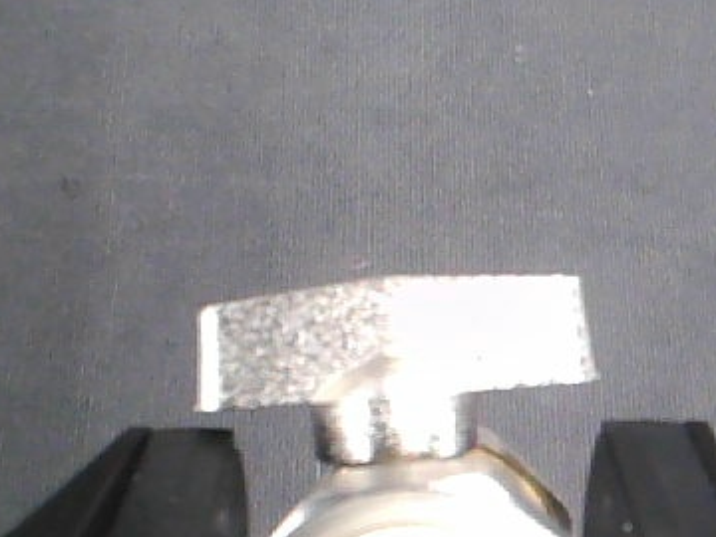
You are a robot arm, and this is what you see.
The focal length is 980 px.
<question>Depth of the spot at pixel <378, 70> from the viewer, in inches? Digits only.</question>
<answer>17.2</answer>
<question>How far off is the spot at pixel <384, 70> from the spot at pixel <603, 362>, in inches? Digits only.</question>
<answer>6.3</answer>
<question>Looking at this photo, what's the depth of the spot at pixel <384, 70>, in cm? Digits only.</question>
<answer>43.6</answer>
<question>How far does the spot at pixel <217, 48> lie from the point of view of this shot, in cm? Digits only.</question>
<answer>43.7</answer>
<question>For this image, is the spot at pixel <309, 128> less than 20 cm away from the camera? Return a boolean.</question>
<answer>False</answer>
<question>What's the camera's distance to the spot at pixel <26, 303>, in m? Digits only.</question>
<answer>0.405</answer>
